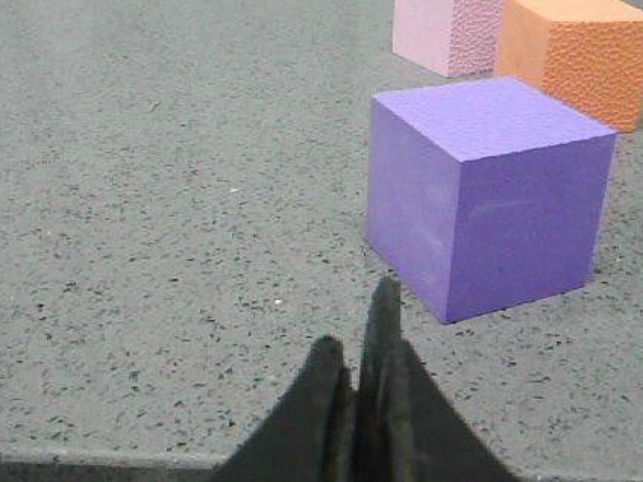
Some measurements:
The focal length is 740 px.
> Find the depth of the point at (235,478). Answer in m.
0.077 m
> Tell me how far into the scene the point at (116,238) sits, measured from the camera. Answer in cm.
28.8 cm
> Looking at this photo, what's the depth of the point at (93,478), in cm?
19.6 cm
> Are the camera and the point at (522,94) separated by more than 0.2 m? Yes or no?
yes
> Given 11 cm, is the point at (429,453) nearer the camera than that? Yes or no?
yes
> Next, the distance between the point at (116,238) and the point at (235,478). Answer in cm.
22.3 cm
